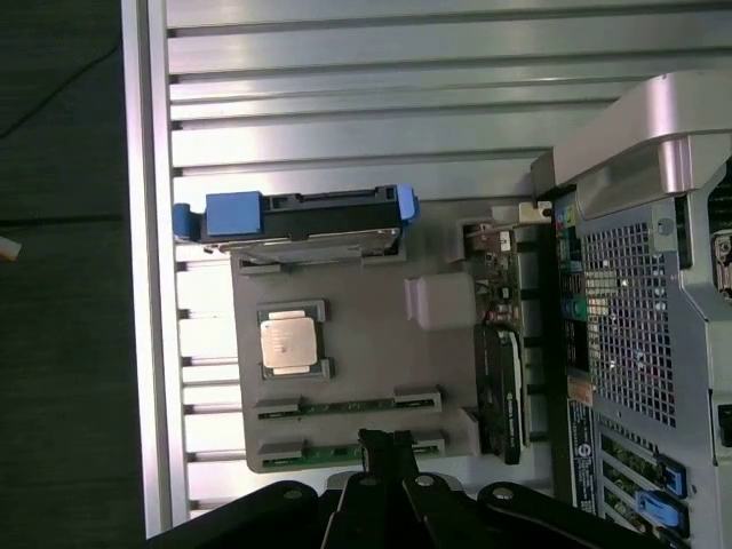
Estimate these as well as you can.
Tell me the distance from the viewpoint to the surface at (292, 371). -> The camera is 356 millimeters from the surface at (292, 371).
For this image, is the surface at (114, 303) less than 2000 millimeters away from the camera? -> yes
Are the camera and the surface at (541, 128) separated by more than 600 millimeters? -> no
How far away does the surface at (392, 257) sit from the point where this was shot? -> Depth: 333 millimeters.
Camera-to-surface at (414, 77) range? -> Around 384 millimeters.
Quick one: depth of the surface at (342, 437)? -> Depth: 366 millimeters.
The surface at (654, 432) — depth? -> Estimated at 250 millimeters.
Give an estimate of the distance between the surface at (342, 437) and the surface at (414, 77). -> Somewhere around 308 millimeters.
